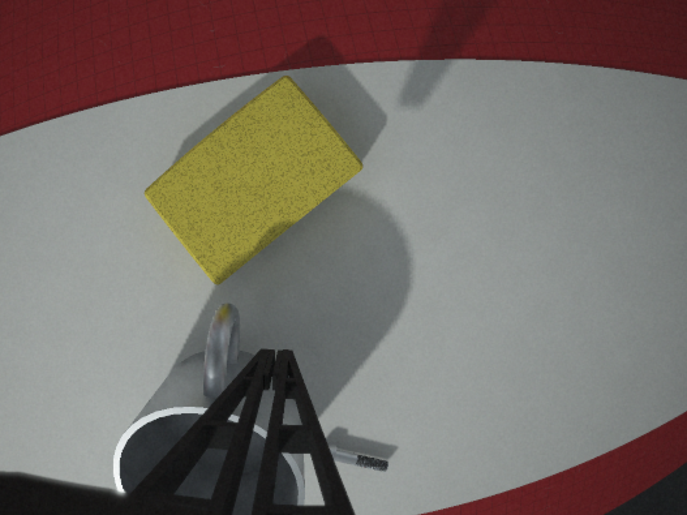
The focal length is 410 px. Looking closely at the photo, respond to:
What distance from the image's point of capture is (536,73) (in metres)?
0.232

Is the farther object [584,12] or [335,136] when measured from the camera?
[584,12]

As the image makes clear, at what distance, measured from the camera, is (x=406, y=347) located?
24.0 centimetres

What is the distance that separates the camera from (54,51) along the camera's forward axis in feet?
0.641

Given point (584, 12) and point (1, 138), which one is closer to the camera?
point (1, 138)

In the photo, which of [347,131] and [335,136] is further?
[347,131]

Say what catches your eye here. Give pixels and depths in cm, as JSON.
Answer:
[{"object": "sponge", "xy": [252, 179], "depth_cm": 19.5}, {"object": "bolt", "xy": [357, 459], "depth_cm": 23.6}, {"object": "mug", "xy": [197, 399], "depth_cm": 15.9}]

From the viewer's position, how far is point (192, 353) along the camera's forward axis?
225 mm

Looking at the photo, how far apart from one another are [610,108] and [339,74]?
0.654 feet

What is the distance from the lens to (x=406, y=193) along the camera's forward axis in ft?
0.754

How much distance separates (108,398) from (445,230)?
0.235m

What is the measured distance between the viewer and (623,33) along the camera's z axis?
24.1cm

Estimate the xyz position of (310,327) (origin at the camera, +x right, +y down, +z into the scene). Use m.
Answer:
(-0.018, 0.040, 0.232)

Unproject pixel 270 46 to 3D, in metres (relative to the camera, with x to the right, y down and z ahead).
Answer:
(-0.040, -0.124, 0.214)

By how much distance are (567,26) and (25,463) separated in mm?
522

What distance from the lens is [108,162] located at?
0.207m

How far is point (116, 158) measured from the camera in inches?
8.17

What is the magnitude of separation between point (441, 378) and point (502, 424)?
0.213 feet
